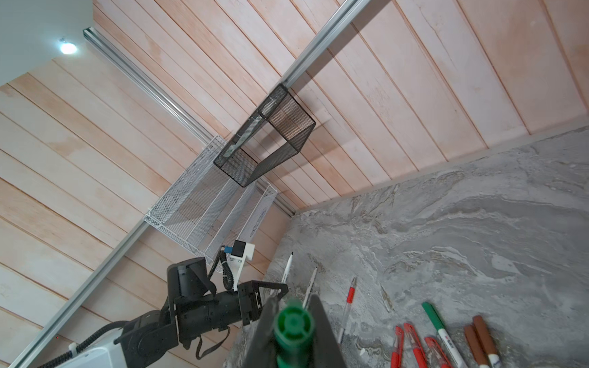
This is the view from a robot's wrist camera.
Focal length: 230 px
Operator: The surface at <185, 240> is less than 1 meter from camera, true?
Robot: Yes.
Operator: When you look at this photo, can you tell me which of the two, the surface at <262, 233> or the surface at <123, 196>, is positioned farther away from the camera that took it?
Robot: The surface at <262, 233>.
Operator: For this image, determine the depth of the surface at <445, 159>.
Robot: 0.546 meters.
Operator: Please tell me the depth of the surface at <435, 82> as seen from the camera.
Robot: 0.449 meters.
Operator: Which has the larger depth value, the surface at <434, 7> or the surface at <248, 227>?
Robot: The surface at <248, 227>.
